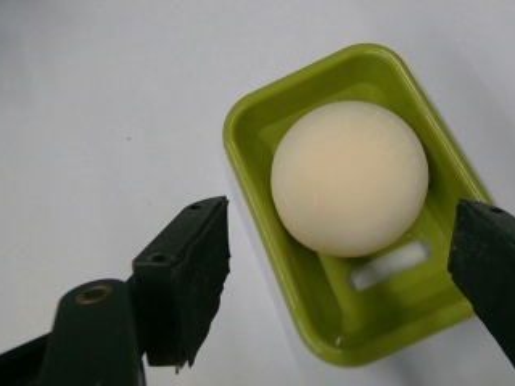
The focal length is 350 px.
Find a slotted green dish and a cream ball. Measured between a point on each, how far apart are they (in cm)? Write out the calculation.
Slotted green dish: pixel (356, 325), depth ≈ 15.4 cm
Cream ball: pixel (350, 172), depth ≈ 13.7 cm
Offset across the image ≈ 6.7 cm
Depth offset = 15.4 − 13.7 = 1.7 cm
Distance = √(offset across the image² + depth offset²) = √(6.7² + 1.7²) = 6.9 cm
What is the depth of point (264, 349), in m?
0.17
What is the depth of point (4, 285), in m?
0.20
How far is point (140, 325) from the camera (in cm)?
6.4
